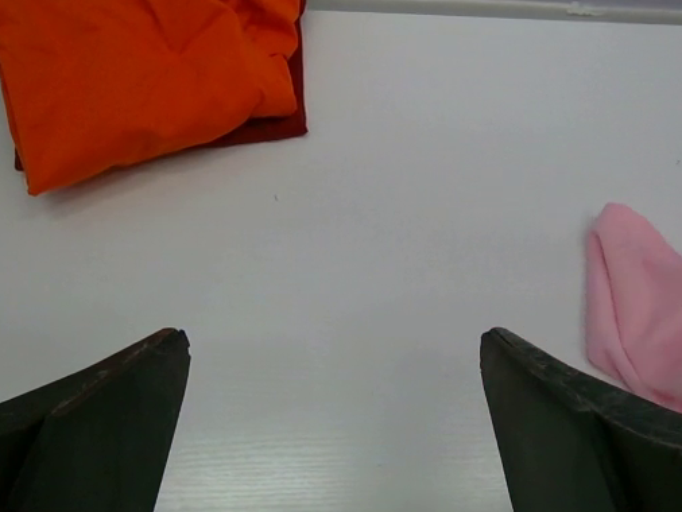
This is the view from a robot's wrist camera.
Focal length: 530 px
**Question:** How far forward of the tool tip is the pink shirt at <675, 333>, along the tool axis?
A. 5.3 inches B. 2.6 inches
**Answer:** A

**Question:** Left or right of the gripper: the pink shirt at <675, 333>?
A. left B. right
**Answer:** B

